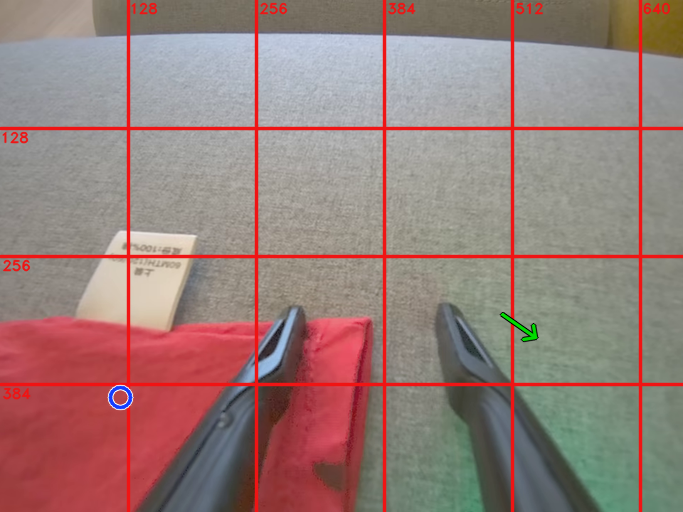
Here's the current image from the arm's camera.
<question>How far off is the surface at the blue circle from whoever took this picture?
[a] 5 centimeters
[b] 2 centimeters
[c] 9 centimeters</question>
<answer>[c]</answer>
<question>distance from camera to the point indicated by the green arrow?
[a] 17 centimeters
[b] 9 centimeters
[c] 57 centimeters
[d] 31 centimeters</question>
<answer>[b]</answer>
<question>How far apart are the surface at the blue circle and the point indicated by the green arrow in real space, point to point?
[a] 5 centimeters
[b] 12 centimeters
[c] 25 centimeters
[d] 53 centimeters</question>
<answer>[b]</answer>
